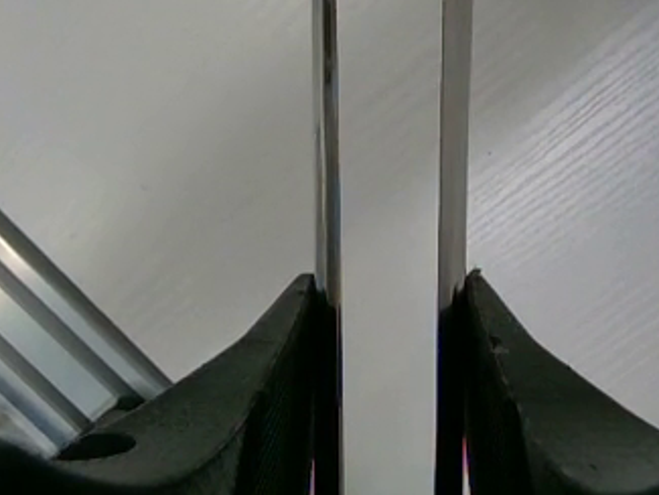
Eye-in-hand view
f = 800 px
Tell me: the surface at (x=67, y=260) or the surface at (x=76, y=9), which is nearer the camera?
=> Going with the surface at (x=76, y=9).
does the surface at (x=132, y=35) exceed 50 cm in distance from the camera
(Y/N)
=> N.
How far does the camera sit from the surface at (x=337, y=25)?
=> Maybe 27.3 cm.
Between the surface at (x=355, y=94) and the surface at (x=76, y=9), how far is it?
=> I'd say 10.9 cm.
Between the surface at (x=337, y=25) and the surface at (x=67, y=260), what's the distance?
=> roughly 15.6 cm
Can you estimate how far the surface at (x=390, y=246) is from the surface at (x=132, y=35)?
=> Estimated: 12.4 cm.
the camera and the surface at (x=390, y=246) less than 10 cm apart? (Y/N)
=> N.
